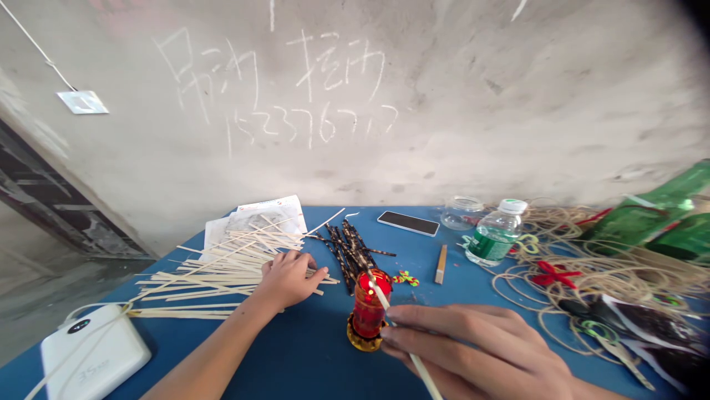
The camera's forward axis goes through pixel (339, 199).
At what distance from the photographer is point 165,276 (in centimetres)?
34.6

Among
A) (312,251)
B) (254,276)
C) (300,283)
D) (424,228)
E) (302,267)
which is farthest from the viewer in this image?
(424,228)

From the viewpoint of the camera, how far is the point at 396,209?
621 millimetres

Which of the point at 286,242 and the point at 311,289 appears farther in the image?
the point at 286,242

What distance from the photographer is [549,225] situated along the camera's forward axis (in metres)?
0.467

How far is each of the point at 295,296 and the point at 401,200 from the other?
545 mm

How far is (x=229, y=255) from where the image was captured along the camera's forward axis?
1.334 ft

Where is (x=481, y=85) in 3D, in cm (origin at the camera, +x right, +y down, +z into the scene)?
(35.2, -37.7, 43.2)

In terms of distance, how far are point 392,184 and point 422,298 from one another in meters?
0.443

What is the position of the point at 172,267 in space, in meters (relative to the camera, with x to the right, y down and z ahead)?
(-0.367, 0.197, 0.378)

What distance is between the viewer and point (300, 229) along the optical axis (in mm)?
509

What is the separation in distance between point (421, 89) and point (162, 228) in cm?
132.9

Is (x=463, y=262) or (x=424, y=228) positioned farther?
(x=424, y=228)

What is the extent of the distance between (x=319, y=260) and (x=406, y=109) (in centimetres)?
56.8

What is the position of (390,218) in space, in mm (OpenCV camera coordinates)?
(157, 78, 548)

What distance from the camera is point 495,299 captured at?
0.298 metres

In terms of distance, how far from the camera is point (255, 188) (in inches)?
27.25

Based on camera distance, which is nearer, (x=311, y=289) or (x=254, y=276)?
(x=311, y=289)

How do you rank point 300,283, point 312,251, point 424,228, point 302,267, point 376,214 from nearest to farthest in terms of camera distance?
point 300,283 < point 302,267 < point 312,251 < point 424,228 < point 376,214

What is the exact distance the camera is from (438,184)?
617 mm

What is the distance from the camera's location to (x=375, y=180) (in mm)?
622

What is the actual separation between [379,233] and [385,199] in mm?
235

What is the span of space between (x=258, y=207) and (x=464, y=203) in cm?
66.4
